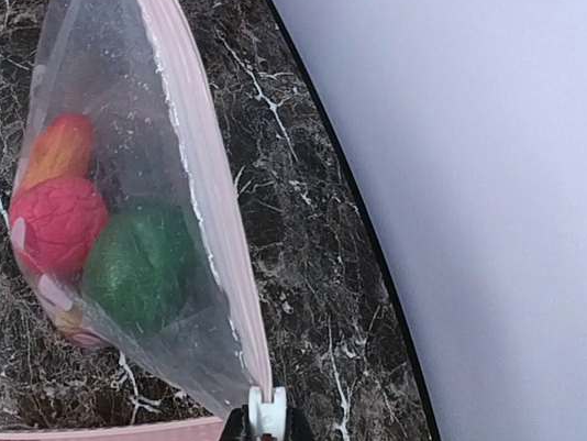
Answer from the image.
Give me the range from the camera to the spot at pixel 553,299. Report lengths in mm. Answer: 363 mm
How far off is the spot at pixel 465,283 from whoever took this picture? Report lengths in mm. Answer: 466 mm
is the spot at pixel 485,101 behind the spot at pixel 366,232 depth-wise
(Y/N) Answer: N
